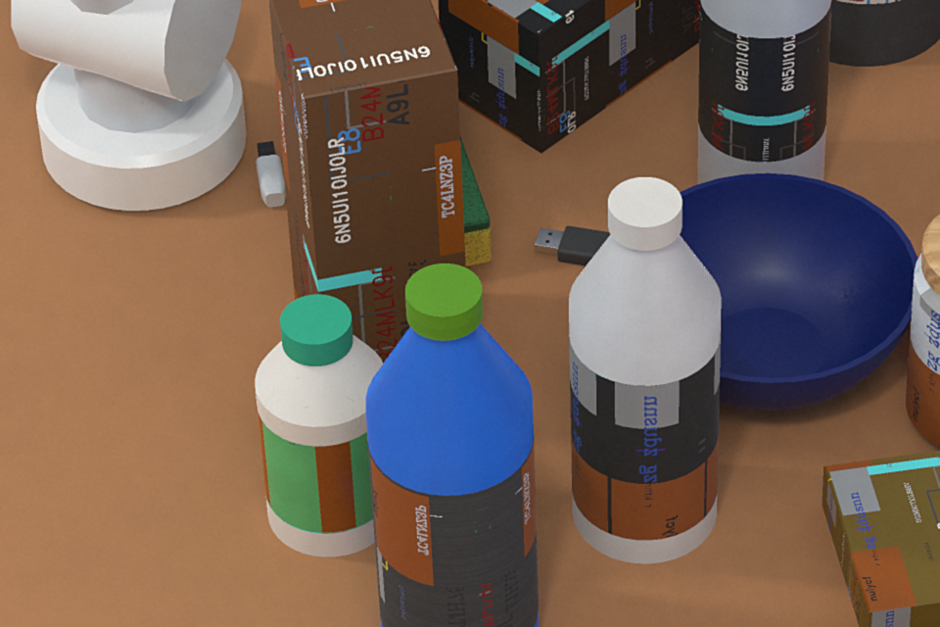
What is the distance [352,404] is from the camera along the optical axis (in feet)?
5.30

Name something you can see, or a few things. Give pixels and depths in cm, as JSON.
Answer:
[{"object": "bowl", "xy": [799, 285], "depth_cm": 177.0}]

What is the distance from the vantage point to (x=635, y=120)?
1868 millimetres

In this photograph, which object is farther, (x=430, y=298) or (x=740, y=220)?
(x=740, y=220)

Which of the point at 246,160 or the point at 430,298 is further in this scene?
the point at 246,160

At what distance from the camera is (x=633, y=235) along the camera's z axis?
1.55 m

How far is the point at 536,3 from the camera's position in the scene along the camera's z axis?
1816mm

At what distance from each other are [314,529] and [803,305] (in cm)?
26.3

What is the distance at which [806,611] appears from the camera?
5.376ft

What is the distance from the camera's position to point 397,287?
1.68 metres

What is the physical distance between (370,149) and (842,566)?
271 millimetres

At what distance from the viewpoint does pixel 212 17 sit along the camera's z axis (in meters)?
1.79

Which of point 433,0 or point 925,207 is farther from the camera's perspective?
point 433,0

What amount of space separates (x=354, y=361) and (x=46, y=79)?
31.3 cm

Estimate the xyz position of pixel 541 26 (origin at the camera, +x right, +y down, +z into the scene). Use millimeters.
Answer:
(34, -134, 1803)

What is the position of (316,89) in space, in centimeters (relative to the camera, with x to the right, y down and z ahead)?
(-6.4, -9.3, 159.6)

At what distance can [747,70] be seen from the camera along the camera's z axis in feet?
5.73

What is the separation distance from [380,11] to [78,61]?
21.4 cm
